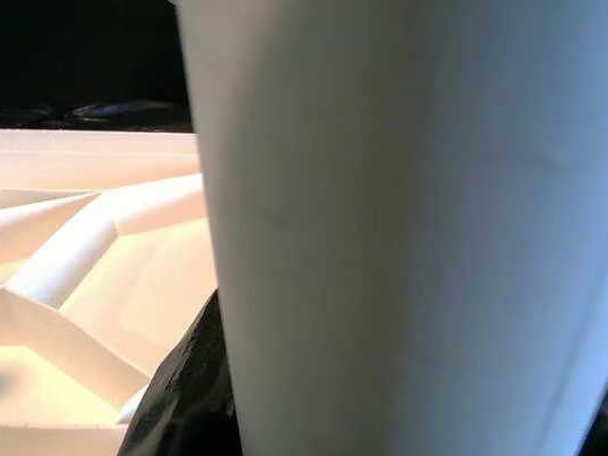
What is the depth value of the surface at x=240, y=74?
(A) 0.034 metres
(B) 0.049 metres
(B)
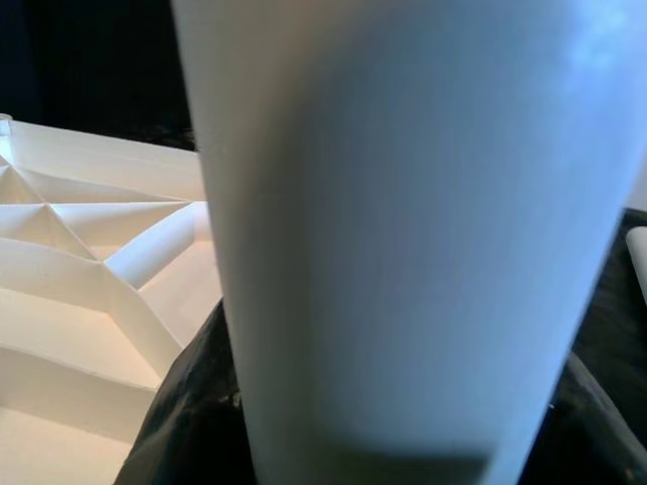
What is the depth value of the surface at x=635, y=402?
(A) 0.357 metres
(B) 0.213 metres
(B)
